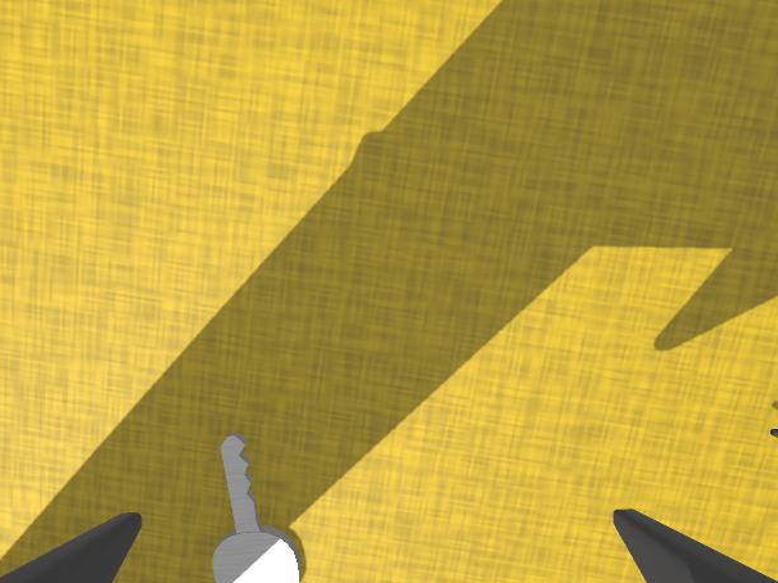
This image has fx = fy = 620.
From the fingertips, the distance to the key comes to 0.068 m.
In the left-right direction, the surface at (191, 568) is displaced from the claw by 0.056 m left.
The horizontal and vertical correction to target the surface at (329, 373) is 0.013 m left and 0.019 m up.
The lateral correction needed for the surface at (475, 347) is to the right.
